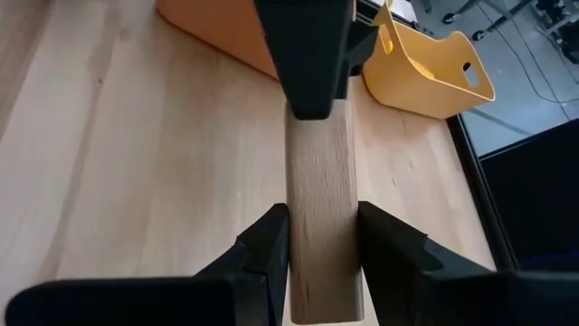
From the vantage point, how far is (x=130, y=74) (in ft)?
0.818

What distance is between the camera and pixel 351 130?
0.340 ft

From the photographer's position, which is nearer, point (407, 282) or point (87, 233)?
point (407, 282)

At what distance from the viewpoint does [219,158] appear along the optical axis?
0.261m

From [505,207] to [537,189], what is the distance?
0.472 ft

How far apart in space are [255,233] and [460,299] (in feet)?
0.163

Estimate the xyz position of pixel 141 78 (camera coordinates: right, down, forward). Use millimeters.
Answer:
(-130, -75, 253)

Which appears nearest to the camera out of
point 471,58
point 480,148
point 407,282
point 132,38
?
point 407,282

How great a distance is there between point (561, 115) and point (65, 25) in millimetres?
5168

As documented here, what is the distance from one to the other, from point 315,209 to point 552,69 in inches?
236.10

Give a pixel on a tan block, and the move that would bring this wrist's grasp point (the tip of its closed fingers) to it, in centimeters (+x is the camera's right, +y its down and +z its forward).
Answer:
[322,189], offset (0.0, -1.0, -1.2)

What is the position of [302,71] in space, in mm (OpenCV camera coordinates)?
(3, -26, 84)

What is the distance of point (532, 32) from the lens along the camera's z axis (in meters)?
4.548

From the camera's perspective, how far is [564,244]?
3.525 ft

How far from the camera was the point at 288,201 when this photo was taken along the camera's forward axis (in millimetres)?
99

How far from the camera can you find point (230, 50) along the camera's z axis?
0.309 meters

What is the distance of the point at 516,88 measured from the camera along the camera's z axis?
3.442 metres

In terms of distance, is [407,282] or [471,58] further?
[471,58]
